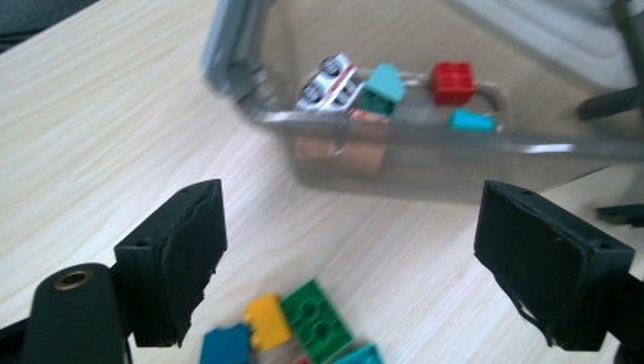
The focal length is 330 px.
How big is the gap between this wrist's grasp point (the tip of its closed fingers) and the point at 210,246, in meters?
0.048

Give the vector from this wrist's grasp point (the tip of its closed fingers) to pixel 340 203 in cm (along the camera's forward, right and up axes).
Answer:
(15.9, 0.6, -1.0)

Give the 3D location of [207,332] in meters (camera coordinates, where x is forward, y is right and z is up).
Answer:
(0.225, -0.079, -0.104)

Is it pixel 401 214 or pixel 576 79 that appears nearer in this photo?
pixel 401 214

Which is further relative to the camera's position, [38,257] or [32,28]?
[32,28]

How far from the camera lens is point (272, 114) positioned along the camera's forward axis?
0.153 meters

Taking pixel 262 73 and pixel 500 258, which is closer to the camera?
pixel 500 258

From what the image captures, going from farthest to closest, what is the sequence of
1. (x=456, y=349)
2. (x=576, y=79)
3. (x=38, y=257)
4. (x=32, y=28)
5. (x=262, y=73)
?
1. (x=32, y=28)
2. (x=576, y=79)
3. (x=38, y=257)
4. (x=456, y=349)
5. (x=262, y=73)

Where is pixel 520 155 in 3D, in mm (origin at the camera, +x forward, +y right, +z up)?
(151, 91, 12)

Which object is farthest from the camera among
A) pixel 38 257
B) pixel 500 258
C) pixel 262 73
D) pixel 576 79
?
pixel 576 79

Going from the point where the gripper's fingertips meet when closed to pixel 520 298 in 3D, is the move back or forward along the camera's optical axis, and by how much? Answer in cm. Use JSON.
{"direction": "back", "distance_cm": 3.4}

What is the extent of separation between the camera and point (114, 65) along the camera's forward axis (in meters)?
0.327

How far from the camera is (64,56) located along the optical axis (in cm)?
33.2

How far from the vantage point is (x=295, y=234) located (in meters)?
0.264

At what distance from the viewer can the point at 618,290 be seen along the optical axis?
0.063 metres

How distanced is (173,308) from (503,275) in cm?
8.1

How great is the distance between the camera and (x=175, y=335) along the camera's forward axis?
0.069 metres

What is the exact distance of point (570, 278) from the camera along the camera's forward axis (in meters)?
0.065

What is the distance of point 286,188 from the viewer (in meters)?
0.278

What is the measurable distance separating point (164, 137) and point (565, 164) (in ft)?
0.991

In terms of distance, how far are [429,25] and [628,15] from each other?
17.5 cm

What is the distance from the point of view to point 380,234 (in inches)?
10.38

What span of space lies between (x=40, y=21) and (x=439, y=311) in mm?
1614

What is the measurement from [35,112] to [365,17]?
33.6 cm

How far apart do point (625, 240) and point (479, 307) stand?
0.134 m

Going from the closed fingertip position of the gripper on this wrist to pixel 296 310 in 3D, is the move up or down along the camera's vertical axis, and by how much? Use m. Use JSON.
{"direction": "down", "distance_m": 0.080}

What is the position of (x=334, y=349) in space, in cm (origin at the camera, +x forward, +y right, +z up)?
(21.3, 0.8, -10.9)
